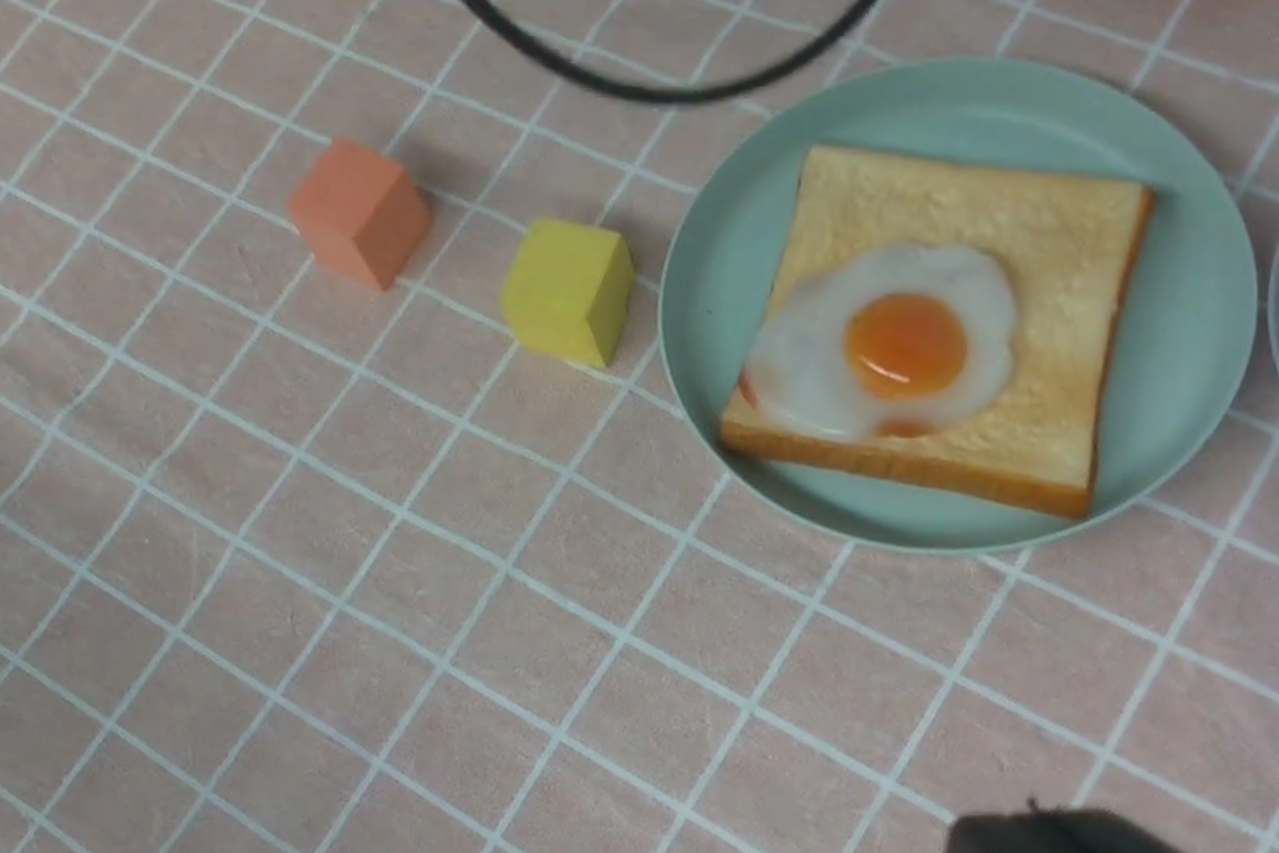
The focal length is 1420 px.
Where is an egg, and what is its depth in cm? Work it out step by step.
Location: (877, 357)
Edges: (753, 348), (1012, 334)
Size in the image = sqrt((1012 - 753)^2 + (348 - 334)^2) = 259 px
Real size ≈ 8.0 cm
Depth = focal length * real size / size in the image = 1420 * 8.0 / 259 = 43.9 cm
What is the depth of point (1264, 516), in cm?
44.1
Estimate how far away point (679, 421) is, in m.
0.501
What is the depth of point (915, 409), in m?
0.451
